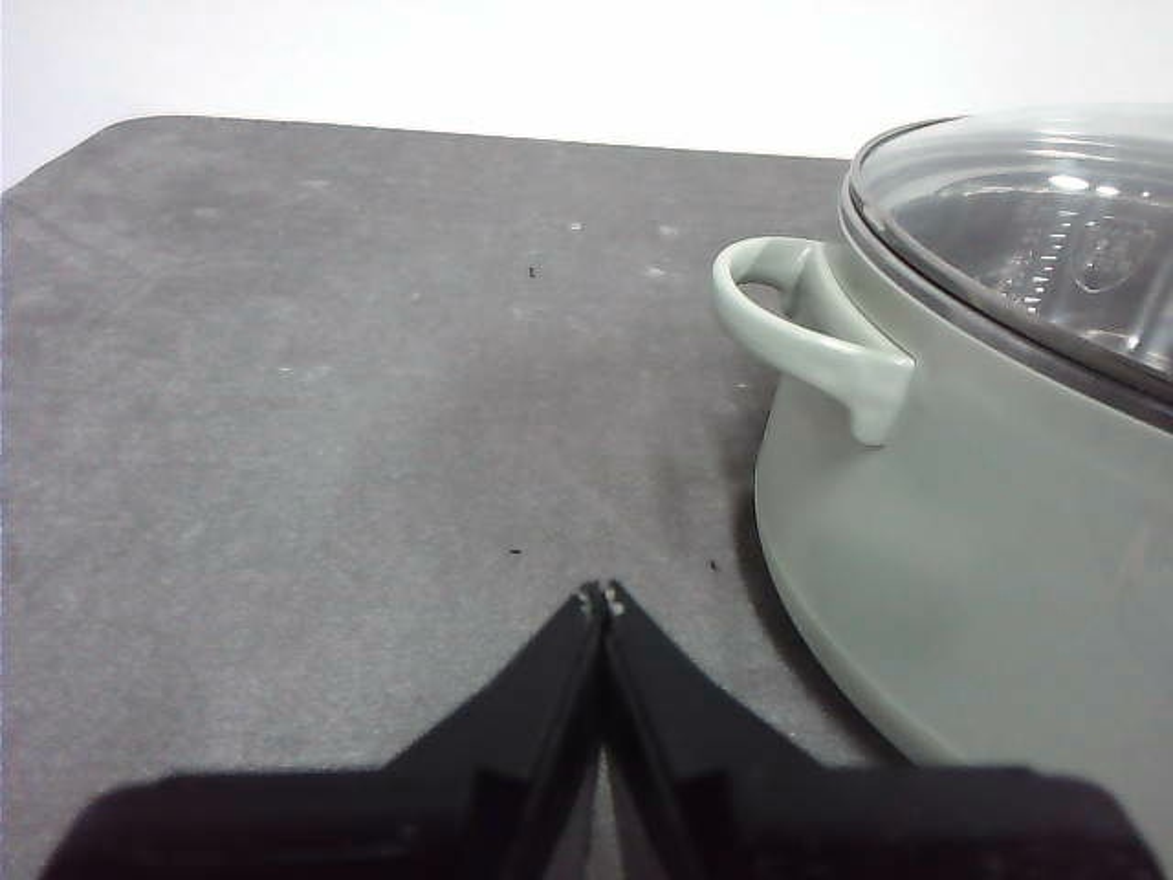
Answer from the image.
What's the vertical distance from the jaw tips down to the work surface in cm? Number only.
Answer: 11.4
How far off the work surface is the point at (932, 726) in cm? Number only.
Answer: 3.6
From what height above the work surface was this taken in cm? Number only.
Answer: 21.2
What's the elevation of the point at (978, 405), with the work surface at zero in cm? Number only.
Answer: 12.2
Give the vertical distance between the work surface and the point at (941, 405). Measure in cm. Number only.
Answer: 11.8
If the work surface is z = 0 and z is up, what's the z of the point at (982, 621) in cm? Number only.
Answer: 7.4
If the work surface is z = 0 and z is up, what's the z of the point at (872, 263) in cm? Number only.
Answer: 13.2
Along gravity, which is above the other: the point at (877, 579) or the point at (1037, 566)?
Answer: point at (1037, 566)
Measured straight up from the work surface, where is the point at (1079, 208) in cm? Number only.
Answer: 11.7
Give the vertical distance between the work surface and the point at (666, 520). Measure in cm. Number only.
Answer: 0.0
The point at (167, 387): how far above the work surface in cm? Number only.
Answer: 0.0
